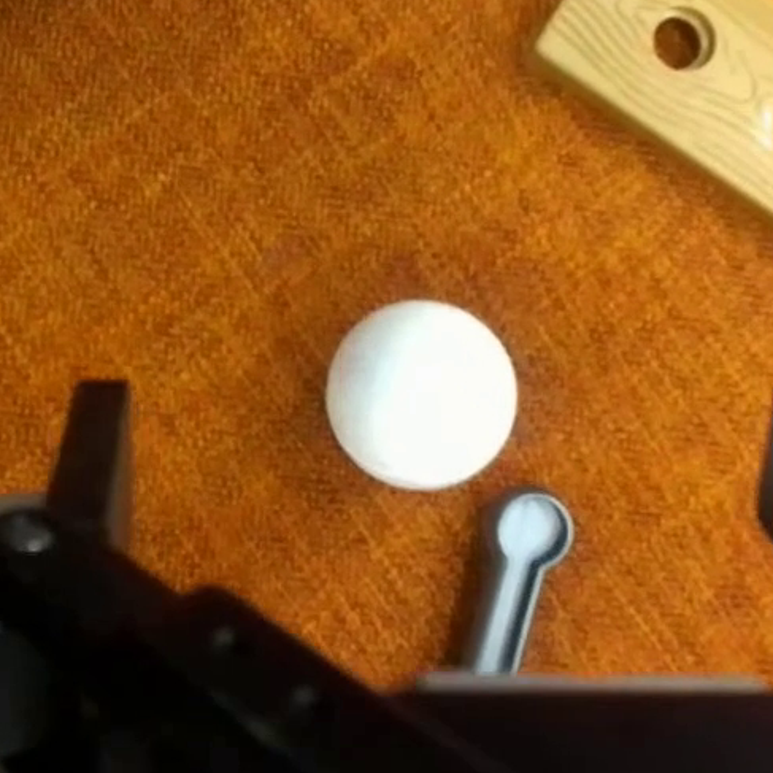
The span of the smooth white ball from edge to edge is 3.7 centimetres.
